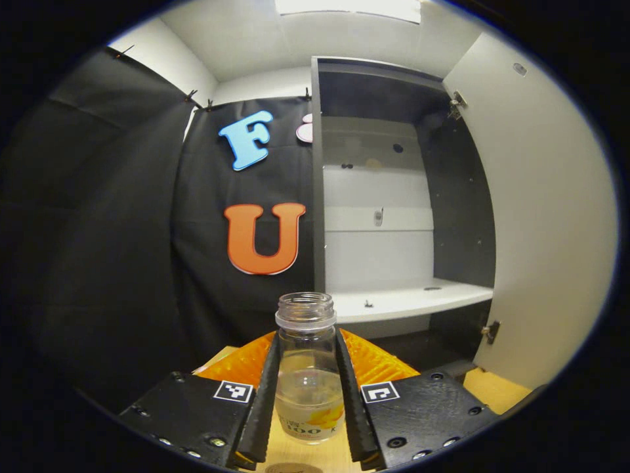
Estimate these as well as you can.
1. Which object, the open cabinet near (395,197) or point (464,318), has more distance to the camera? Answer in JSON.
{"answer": "open cabinet near (395,197)"}
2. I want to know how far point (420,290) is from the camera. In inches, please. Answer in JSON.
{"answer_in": 15.5}
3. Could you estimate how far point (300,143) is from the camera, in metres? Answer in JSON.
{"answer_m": 0.808}
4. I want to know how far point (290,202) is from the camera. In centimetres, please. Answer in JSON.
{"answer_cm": 76.0}
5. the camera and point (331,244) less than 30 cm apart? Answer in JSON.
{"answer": false}
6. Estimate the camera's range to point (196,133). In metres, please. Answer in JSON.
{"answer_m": 0.783}
